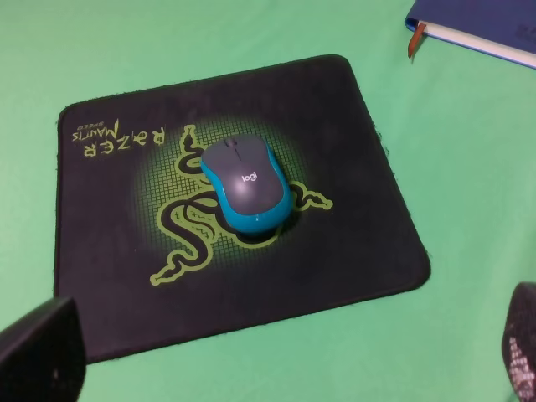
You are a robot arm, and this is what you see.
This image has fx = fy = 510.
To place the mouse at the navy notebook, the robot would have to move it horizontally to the right in the image.
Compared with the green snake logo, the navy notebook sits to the right in the photo.
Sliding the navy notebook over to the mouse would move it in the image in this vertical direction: down.
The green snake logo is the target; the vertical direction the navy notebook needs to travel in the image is down.
